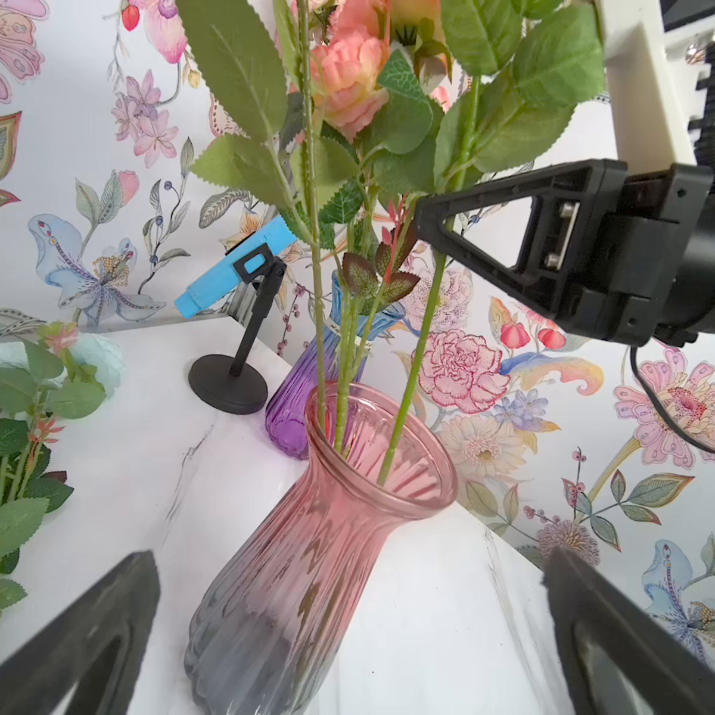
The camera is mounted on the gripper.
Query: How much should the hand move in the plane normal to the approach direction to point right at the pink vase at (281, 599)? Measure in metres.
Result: left by 0.043 metres; down by 0.145 metres
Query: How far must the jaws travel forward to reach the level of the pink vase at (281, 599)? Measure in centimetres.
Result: 8.8 centimetres
